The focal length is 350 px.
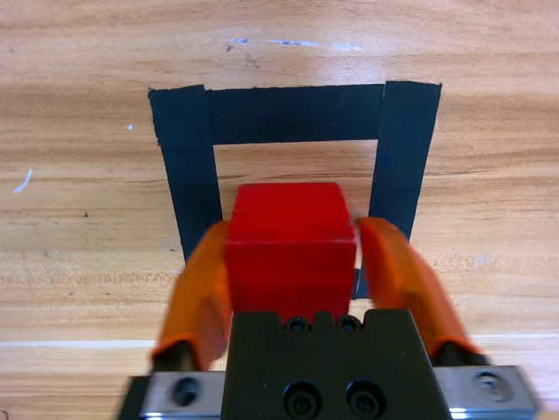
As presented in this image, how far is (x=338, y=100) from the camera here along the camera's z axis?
121mm

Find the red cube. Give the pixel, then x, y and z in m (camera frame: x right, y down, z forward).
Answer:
(291, 235), at (0.004, 0.007, 0.104)

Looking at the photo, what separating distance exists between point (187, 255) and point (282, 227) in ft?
0.218

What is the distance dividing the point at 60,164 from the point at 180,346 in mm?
95

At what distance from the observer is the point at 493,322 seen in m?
0.179

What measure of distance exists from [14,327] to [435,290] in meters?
0.208

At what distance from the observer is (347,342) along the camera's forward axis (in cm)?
7.2

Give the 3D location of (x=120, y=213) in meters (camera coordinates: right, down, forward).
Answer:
(-0.067, 0.001, 0.146)

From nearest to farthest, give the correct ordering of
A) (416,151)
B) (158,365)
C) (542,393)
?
(158,365)
(416,151)
(542,393)

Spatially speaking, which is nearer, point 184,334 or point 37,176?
point 184,334

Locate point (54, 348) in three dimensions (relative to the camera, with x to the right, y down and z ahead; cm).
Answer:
(-12.5, 7.6, 19.0)

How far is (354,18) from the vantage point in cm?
10.8

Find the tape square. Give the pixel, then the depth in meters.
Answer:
(298,114), 0.124 meters

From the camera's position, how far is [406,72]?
0.117 m

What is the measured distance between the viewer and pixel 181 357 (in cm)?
8.2

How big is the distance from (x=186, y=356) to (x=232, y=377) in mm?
23

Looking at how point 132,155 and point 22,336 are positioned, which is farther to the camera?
point 22,336

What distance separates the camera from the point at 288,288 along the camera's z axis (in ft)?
0.361

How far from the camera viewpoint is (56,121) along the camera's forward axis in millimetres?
125
